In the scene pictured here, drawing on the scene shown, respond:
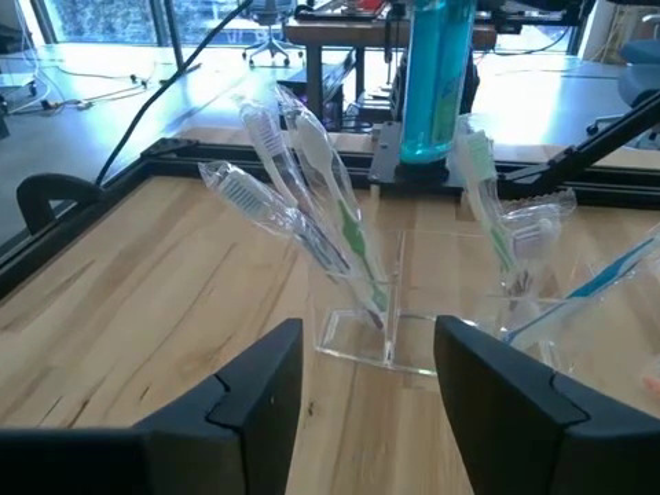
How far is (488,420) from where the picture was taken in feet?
0.253

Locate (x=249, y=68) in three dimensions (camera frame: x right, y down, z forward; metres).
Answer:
(-0.747, -1.668, 4.147)

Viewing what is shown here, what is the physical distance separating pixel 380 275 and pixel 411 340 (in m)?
0.065

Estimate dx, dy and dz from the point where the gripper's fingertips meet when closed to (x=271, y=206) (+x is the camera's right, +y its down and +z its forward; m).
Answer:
(-0.043, -0.042, 0.138)

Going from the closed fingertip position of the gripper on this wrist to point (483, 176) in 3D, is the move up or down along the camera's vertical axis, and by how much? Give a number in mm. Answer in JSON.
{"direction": "up", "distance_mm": 59}

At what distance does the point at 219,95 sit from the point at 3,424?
3624 millimetres

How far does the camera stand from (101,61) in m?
4.363

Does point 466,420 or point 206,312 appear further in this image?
point 206,312

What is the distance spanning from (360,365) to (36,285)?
31.3 centimetres

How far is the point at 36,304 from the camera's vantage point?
39.0cm

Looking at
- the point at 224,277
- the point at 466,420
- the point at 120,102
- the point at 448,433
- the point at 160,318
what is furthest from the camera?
the point at 120,102

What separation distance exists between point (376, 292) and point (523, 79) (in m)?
4.034

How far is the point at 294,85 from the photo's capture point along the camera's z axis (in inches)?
89.76

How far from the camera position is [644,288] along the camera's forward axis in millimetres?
389

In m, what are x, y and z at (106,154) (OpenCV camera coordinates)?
(-1.432, -0.595, 2.854)

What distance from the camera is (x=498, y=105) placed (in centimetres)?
324.4

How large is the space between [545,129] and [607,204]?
2590 millimetres

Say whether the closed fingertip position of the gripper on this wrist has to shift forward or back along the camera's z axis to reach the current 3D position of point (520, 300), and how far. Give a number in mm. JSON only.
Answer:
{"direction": "forward", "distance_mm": 159}

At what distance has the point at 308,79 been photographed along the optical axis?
180.9 cm

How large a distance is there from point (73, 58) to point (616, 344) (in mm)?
5358

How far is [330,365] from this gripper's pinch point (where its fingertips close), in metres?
0.228

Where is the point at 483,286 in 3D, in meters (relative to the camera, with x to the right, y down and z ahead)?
(0.137, 0.035, 0.397)

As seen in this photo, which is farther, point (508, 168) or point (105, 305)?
point (508, 168)

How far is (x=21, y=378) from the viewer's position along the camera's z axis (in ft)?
1.058

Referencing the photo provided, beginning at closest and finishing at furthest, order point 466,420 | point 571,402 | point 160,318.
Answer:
point 571,402 → point 466,420 → point 160,318

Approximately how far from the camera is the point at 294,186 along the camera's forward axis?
0.917 ft

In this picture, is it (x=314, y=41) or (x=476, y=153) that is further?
(x=314, y=41)
